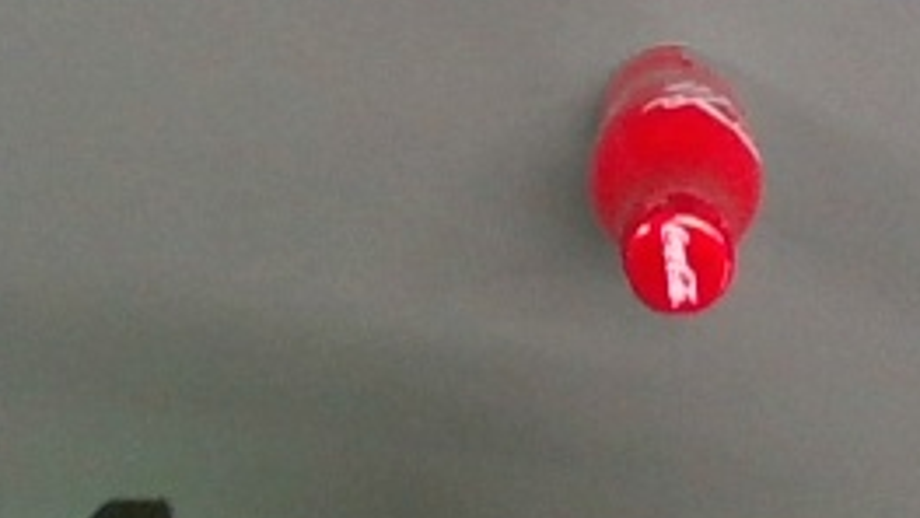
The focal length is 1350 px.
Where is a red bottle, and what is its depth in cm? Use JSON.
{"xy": [676, 180], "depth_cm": 35.1}
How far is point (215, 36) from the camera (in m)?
0.500
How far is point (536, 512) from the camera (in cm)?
53.2
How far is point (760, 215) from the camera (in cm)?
51.2
